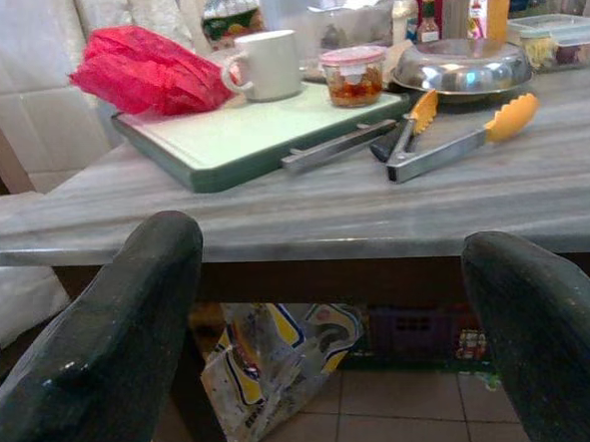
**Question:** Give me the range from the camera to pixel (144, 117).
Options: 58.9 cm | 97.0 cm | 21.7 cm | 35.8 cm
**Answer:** 58.9 cm

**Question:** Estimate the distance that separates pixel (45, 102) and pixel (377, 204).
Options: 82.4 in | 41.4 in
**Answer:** 41.4 in

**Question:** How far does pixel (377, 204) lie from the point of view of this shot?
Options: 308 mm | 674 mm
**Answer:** 308 mm

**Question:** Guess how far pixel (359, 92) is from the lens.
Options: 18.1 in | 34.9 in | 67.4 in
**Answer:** 18.1 in

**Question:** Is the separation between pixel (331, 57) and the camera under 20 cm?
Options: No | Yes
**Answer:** No

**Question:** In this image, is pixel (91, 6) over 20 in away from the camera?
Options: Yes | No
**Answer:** Yes

